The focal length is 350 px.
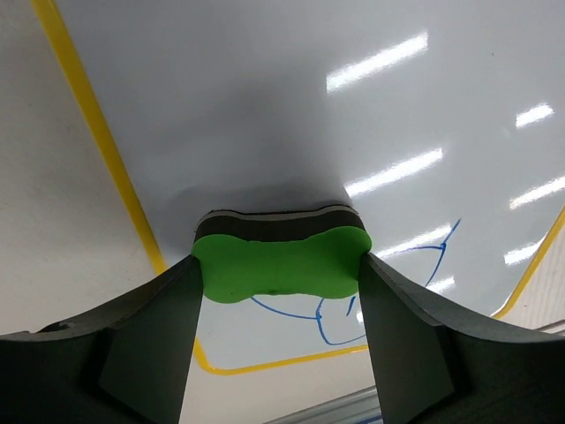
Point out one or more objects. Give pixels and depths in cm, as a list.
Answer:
- green eraser (281, 263): 14.2 cm

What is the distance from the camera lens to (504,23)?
115mm

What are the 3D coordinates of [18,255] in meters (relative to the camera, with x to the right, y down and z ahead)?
(-0.112, 0.016, 0.145)

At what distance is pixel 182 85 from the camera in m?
0.11

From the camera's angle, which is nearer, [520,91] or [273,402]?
[520,91]

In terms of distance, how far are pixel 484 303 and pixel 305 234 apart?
165 mm

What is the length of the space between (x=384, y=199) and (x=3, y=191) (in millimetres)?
151

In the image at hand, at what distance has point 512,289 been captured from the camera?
0.23m

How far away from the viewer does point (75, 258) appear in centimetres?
15.1

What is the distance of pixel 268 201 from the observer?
14.7 cm

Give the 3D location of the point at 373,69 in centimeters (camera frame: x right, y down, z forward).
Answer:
(3.1, -5.1, 11.8)

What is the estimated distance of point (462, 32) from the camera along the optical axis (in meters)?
0.11

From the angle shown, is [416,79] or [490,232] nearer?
[416,79]

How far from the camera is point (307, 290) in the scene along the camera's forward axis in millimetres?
150

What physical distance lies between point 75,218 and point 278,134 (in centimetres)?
8.8

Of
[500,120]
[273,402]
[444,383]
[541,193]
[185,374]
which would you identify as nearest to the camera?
[444,383]

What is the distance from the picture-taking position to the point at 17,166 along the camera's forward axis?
0.12 meters

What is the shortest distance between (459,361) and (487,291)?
19.0 centimetres
